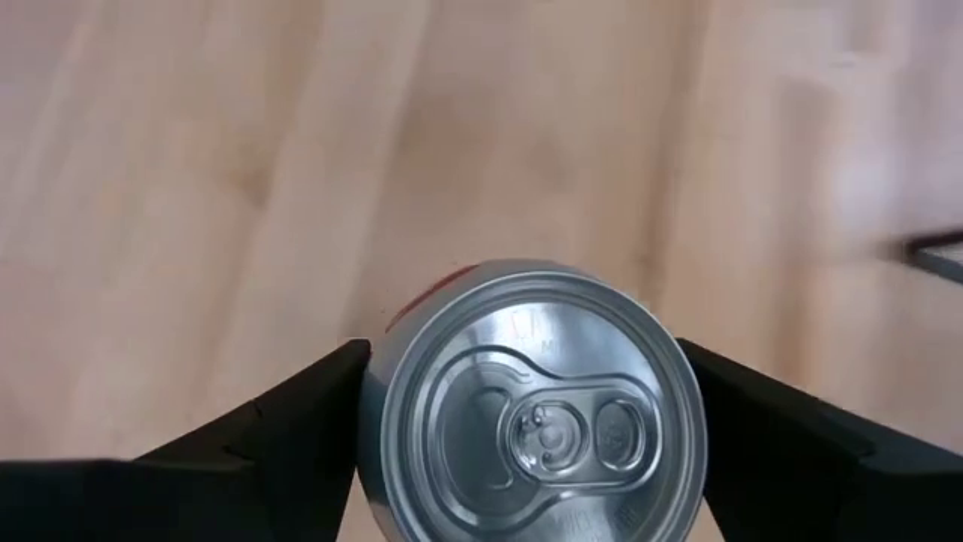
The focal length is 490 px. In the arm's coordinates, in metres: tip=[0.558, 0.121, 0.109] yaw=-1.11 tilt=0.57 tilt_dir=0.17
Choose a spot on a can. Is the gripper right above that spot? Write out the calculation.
Can: at (533, 419)
Where the gripper would land: (525, 357)
Error right in the picture ~ -0.006 m
Error up in the picture ~ -0.010 m
Picture right, in the arm's axes = (cos(yaw), sin(yaw)) = (cos(-1.11), sin(-1.11)) = (0.445, -0.896)
Picture up, in the arm's axes = (-sin(yaw), cos(yaw)) = (0.896, 0.445)
Move = error right * picture right + error up * picture up = -0.006 * (0.445, -0.896) + (-0.010) * (0.896, 0.445) = (-0.012, 0.001) m
New position = tip + move = (0.558, 0.121) + (-0.012, 0.001) = (0.546, 0.122) m
Length of the move = sqrt((-0.012)**2 + 0.001**2) = 0.012 m
Lined up (within 0.02 m)? 0.012 < 0.02, so yes
